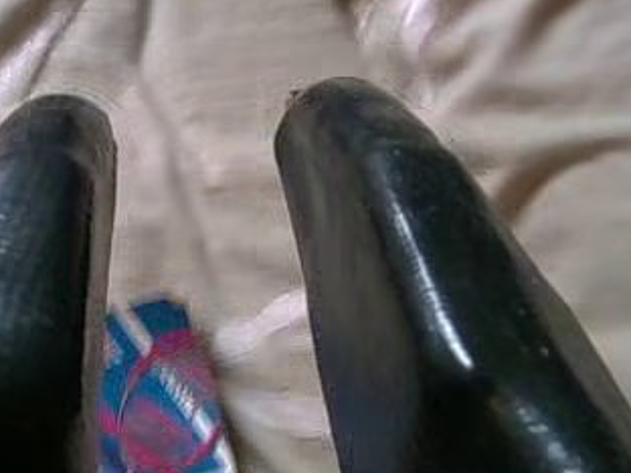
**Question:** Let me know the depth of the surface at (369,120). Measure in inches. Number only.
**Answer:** 3.3

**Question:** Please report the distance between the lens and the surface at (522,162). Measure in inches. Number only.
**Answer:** 11.1

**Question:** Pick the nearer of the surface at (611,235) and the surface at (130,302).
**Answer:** surface at (611,235)

